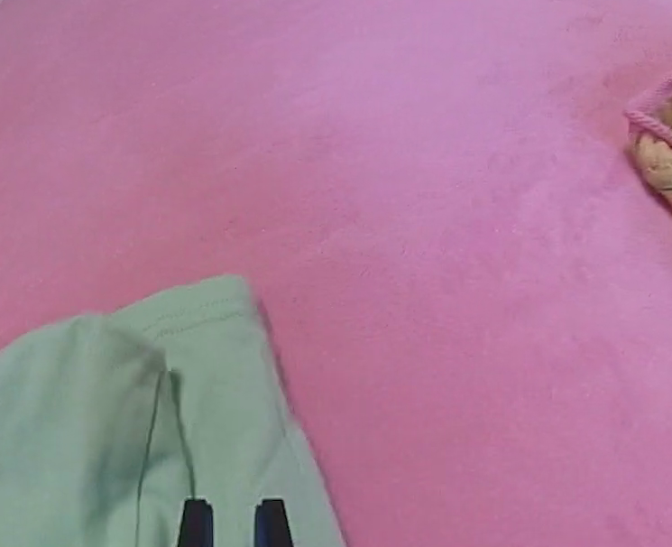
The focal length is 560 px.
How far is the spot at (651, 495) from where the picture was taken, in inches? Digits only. 5.4
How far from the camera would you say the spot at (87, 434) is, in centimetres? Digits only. 14.0
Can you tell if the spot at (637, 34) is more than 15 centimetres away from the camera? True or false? true
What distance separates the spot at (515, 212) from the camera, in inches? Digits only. 8.7
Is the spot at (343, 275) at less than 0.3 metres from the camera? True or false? true
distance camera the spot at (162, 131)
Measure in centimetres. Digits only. 32.1
